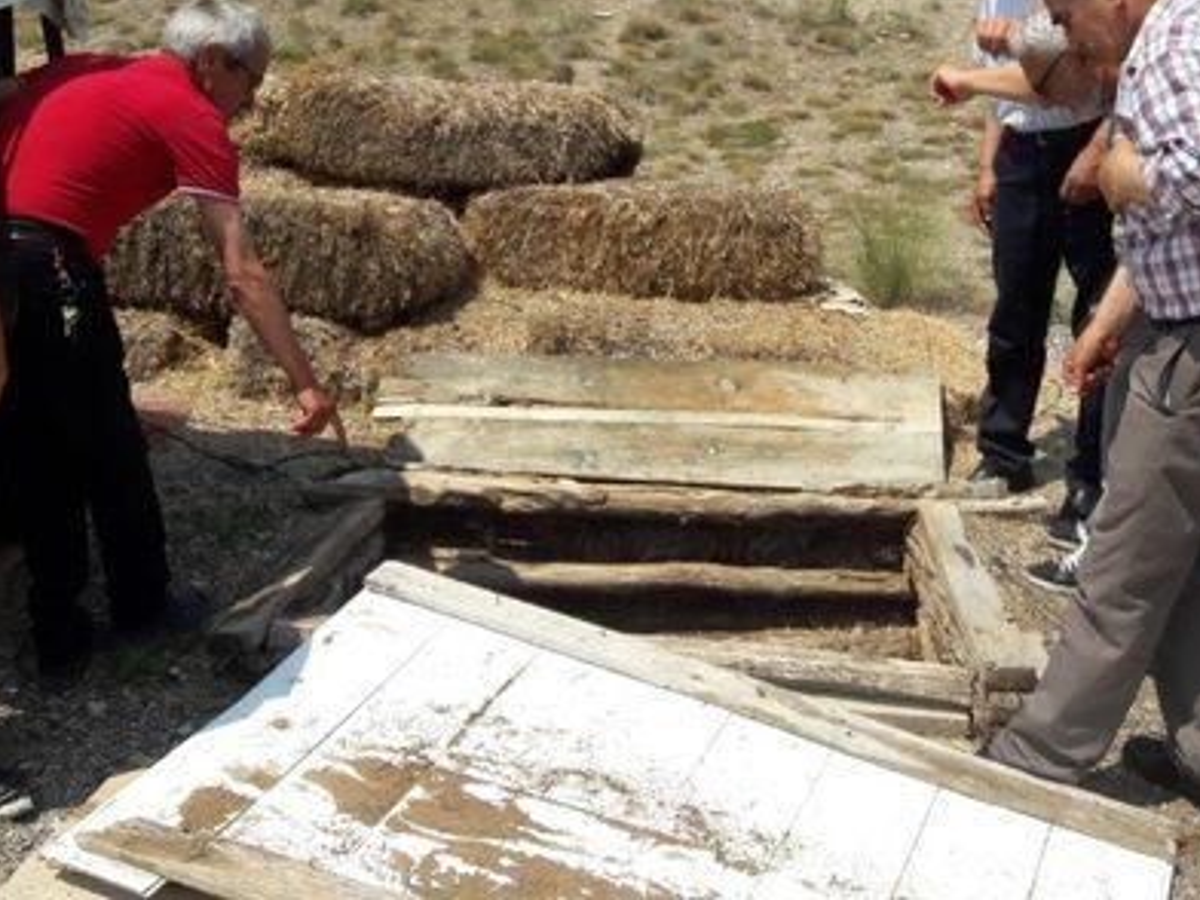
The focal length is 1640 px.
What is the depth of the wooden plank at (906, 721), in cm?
431.2
